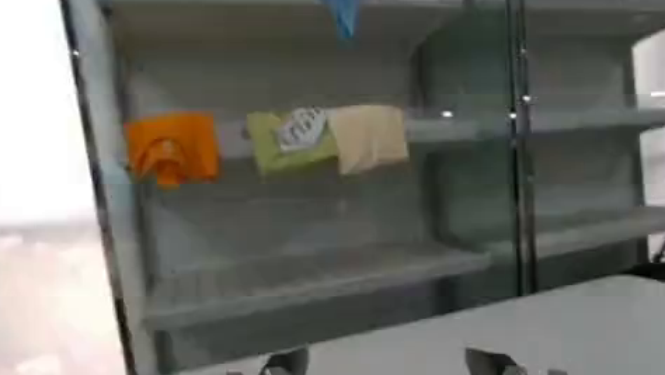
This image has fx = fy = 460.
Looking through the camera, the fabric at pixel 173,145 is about 99 cm away.
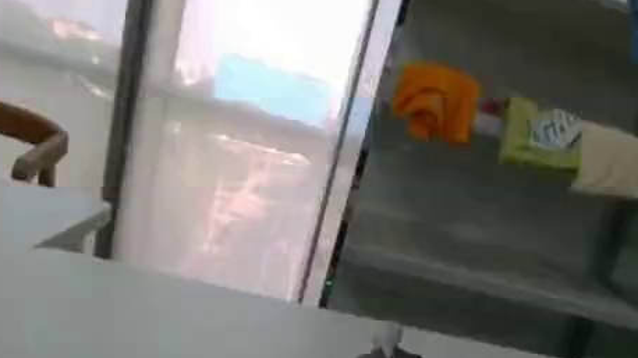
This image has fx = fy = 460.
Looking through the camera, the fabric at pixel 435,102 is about 97 cm away.
